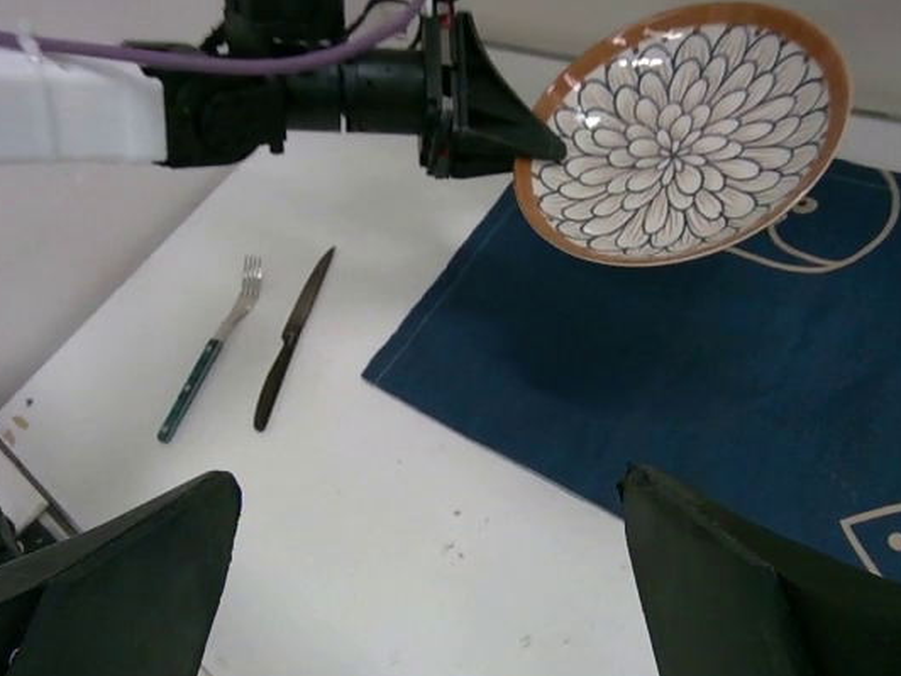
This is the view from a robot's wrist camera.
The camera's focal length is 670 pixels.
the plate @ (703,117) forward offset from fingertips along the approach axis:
34 cm
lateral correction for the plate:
Right 17 cm
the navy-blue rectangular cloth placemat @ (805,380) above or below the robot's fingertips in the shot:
Above
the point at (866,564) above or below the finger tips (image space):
Below
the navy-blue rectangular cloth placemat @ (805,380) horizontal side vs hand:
Right
